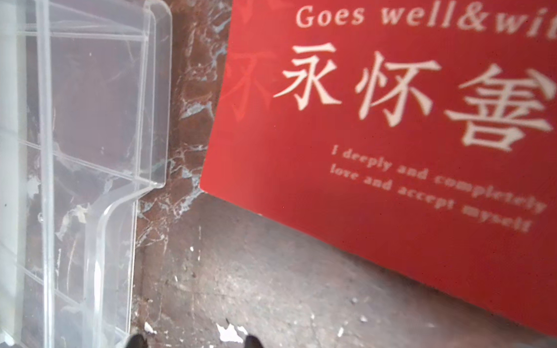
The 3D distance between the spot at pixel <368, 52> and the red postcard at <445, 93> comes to 2.4 centimeters.
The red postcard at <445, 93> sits 10.9 centimeters from the camera.
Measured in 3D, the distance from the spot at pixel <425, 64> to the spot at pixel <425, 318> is 7.3 centimeters.
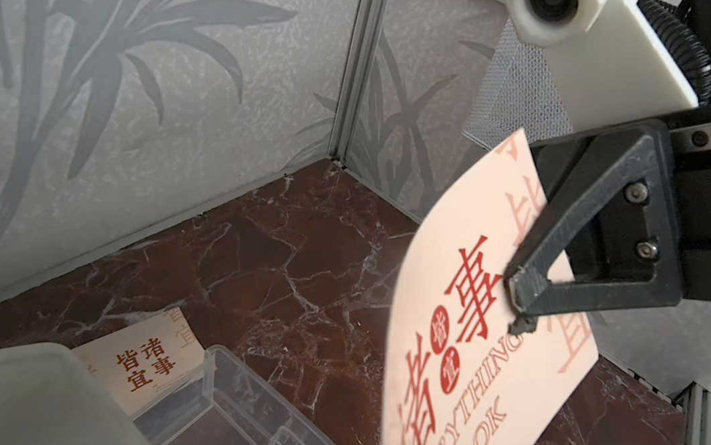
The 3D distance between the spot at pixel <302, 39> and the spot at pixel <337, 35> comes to 8.3 centimeters.
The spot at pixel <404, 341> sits 10.2 centimeters from the camera.
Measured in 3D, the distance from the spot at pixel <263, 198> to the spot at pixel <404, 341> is 66.2 centimeters.
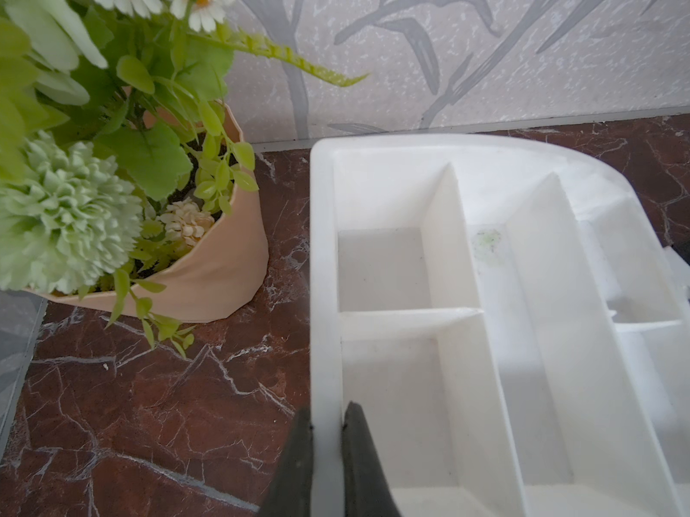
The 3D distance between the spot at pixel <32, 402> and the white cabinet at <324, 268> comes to 45.3 centimeters.
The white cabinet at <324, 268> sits 10.1 centimeters from the camera.
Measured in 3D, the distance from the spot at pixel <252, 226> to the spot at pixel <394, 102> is 31.2 centimeters.
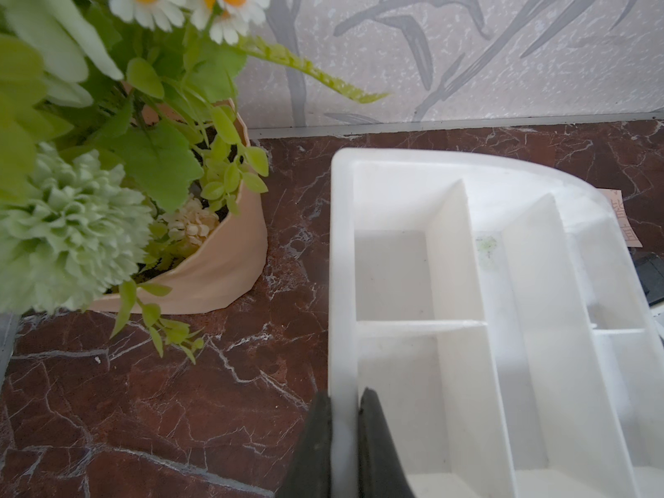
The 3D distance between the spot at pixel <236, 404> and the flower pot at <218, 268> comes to 18.2 centimeters.
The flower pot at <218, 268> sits 23.1 centimeters from the camera.
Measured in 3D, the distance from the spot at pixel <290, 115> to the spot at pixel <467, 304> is 42.5 centimeters.
